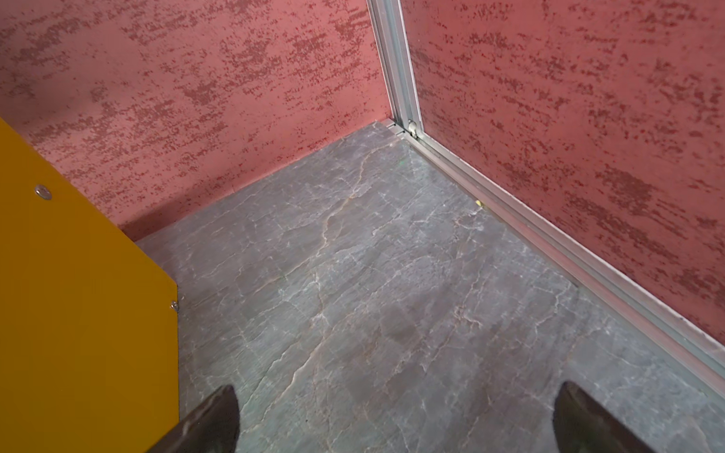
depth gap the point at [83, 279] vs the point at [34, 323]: 5.0 cm.
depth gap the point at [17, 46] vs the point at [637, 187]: 11.5 cm.
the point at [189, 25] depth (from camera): 36.7 cm.
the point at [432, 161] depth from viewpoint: 36.4 cm.
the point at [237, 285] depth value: 32.7 cm.
